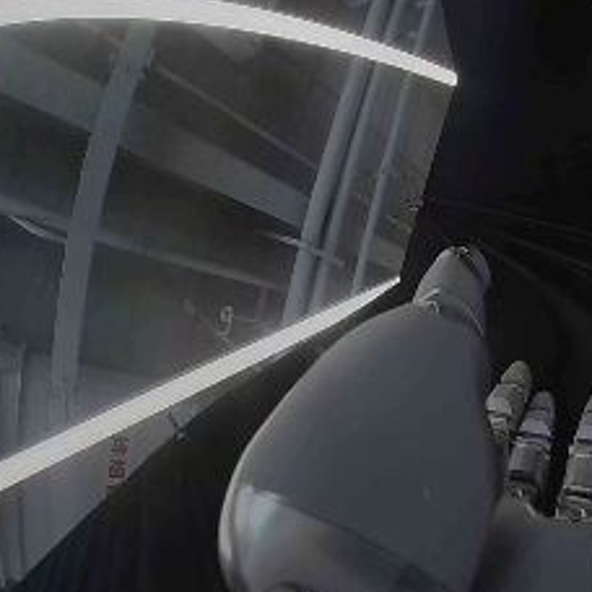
pixel x=538, y=255-pixel x=245, y=224 closer to camera: pixel x=538, y=255
depth at pixel x=157, y=128: 203 centimeters
camera-to-pixel x=536, y=286 distance: 89 centimeters
camera-to-pixel x=180, y=162 distance: 212 centimeters
pixel x=305, y=216 distance from viewpoint: 260 centimeters
pixel x=133, y=362 z-depth: 255 centimeters
